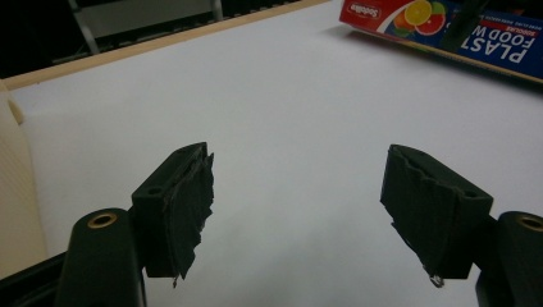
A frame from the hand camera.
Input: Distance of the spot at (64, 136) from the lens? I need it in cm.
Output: 26.7
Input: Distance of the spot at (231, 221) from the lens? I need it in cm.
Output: 19.3
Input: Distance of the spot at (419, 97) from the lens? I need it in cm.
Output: 30.1
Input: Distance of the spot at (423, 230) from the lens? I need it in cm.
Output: 8.1
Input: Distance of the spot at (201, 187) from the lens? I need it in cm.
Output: 9.3
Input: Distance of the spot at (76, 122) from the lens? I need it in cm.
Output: 28.3
